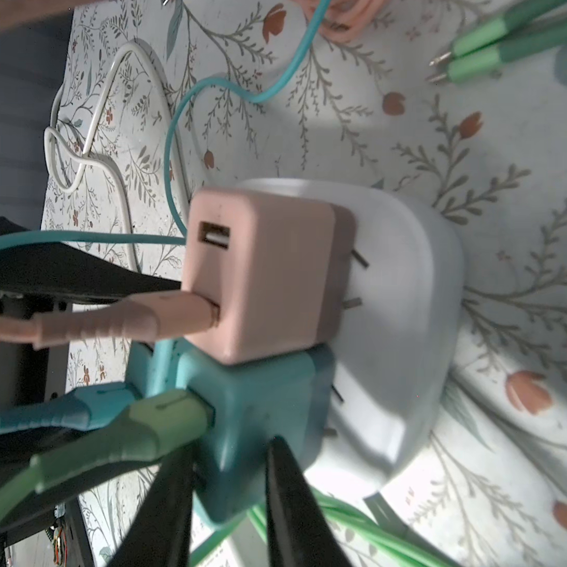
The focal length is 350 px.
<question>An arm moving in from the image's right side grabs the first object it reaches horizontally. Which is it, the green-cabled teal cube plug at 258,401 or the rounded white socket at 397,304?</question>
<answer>The rounded white socket</answer>
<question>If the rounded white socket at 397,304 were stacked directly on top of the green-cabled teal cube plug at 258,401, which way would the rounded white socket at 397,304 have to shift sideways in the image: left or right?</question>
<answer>Left</answer>
